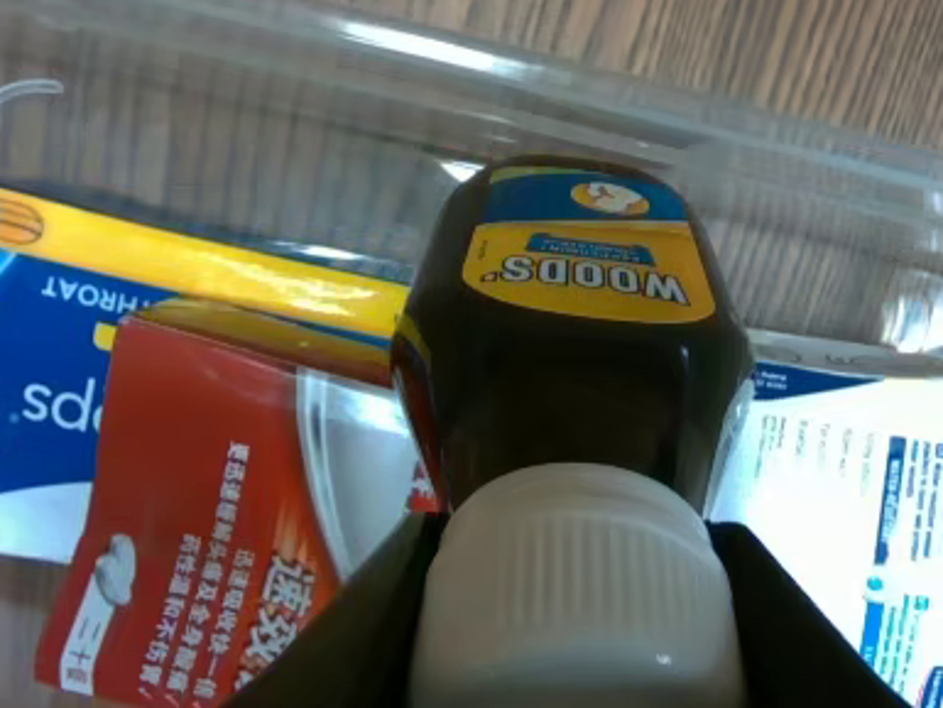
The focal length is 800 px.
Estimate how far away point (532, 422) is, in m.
0.09
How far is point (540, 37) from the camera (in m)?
0.20
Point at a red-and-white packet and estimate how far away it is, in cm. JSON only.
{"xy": [209, 564], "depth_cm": 14.0}
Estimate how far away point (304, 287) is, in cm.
16.1
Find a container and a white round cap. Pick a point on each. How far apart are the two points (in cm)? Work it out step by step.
Container: at (214, 104), depth ≈ 19.7 cm
White round cap: at (579, 611), depth ≈ 6.8 cm
Offset across the image ≈ 11.5 cm
Depth offset = 19.7 − 6.8 = 12.9 cm
Straight-line distance = √(offset across the image² + depth offset²) = √(11.5² + 12.9²) = 17.3 cm
